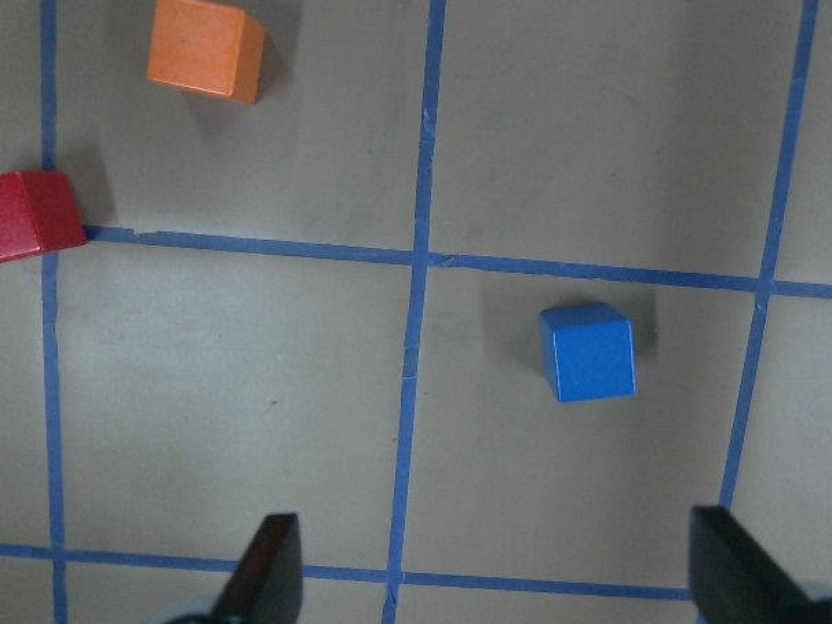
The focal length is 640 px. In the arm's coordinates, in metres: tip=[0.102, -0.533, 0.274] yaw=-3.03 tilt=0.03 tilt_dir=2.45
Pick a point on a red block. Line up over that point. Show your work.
Red block: at (42, 223)
Spot straight below the gripper: (454, 325)
Offset right in the picture: about -0.242 m
Offset up in the picture: about 0.076 m
Picture right, in the arm's axes = (cos(yaw), sin(yaw)) = (cos(-3.03), sin(-3.03)) = (-0.994, -0.111)
Picture up, in the arm's axes = (-sin(yaw), cos(yaw)) = (0.111, -0.994)
Move = offset right * picture right + offset up * picture up = -0.242 * (-0.994, -0.111) + 0.076 * (0.111, -0.994) = (0.249, -0.049) m
New position = tip + move = (0.102, -0.533) + (0.249, -0.049) = (0.351, -0.582) m
Distance to move = sqrt(0.249^2 + (-0.049)^2) = 0.254 m
Lined up already (within 0.02 m)? 0.254 >= 0.02, so no
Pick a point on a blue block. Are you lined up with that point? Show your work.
Blue block: at (586, 340)
Spot straight below the gripper: (454, 325)
Offset right in the picture: about 0.079 m
Offset up in the picture: about -0.003 m
Picture right, in the arm's axes = (cos(yaw), sin(yaw)) = (cos(-3.03), sin(-3.03)) = (-0.994, -0.111)
Picture up, in the arm's axes = (-sin(yaw), cos(yaw)) = (0.111, -0.994)
Move = offset right * picture right + offset up * picture up = 0.079 * (-0.994, -0.111) + (-0.003) * (0.111, -0.994) = (-0.079, -0.006) m
New position = tip + move = (0.102, -0.533) + (-0.079, -0.006) = (0.023, -0.539) m
Distance to move = sqrt((-0.079)^2 + (-0.006)^2) = 0.079 m
Lined up (within 0.02 m)? 0.079 >= 0.02, so no
